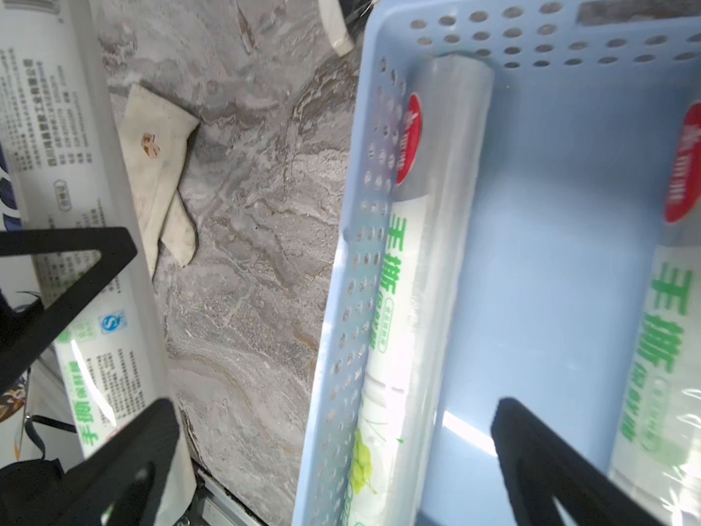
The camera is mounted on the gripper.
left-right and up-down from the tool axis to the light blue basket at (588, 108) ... 14.1 centimeters to the right and 6.2 centimeters up
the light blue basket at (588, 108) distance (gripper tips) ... 20.7 centimeters
